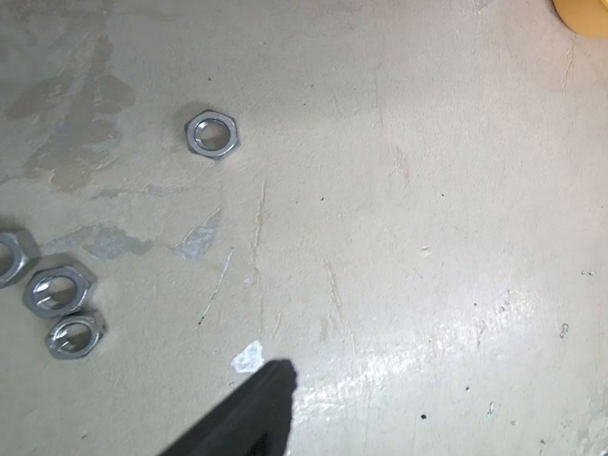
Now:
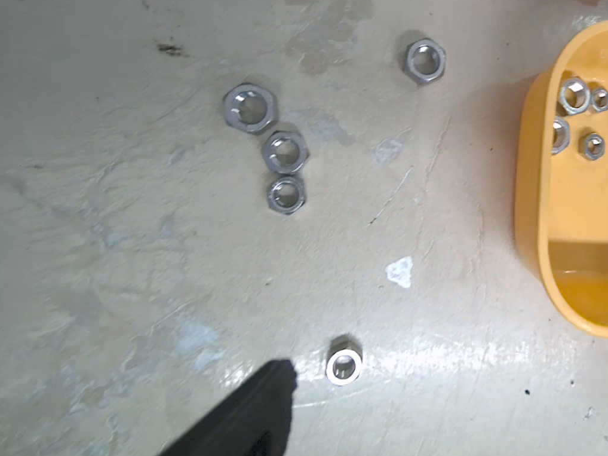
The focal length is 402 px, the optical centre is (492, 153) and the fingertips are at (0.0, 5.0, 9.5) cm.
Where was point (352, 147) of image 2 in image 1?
[150, 253]
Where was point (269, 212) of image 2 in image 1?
[59, 362]
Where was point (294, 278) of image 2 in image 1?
[119, 417]
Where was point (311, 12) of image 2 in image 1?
[48, 120]
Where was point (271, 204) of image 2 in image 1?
[56, 353]
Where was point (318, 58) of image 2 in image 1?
[74, 170]
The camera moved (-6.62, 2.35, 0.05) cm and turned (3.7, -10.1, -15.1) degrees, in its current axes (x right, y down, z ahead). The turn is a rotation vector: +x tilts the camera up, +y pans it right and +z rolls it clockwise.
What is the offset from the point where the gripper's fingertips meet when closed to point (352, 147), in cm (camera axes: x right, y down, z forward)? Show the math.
Same point in image 1: (150, 253)
Lens distortion: small
Without the rotation = (150, 253) rotated by (-3.7, 10.1, 15.1) degrees = (239, 192)
Disparity in x = 239 − 352 = -113 px
Pixels from centre = 239 − 492 = -253 px
Depth = (focal length × move right − pixels from centre × move ahead) / disparity = (402 × (-6.62) − (-253) × 0.05) / (-113) = (-2661.24 − (-12.65)) / (-113) = -2648.59 / (-113) = 23.4 cm
Right of the camera = (x − centre x) × depth / focal length = (352 − 492) × 23.4 / 402 = -8.1 cm
Down from the camera = (y − centre y) × depth / focal length = (147 − 153) × 23.4 / 402 = -0.3 cm
From the fingertips = (right, down, depth) − fingertips = (-8.1, -0.3, 23.4) − (0.0, 5.0, 9.5) = (-8.1, -5.3, 13.9) cm
Is that point where the fingertips would close? no
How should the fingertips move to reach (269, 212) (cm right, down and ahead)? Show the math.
Same point in image 1: (59, 362)
Lens distortion: small
Without the rotation = (59, 362) rotated by (-3.7, 10.1, 15.1) degrees = (146, 262)
Disparity in x = 146 − 269 = -123 px
Pixels from centre = 146 − 492 = -346 px
Depth = (focal length × move right − pixels from centre × move ahead) / disparity = (402 × (-6.62) − (-346) × 0.05) / (-123) = (-2661.24 − (-17.3)) / (-123) = -2643.94 / (-123) = 21.5 cm
Right of the camera ≈ -11.9 cm
Down from the camera ≈ 3.0 cm
From the fingertips = (right, down, depth) − fingertips = (-11.9, 3.0, 21.5) − (0.0, 5.0, 9.5) = (-11.9, -2.0, 12.0) cm
Is that point where the fingertips would close? no
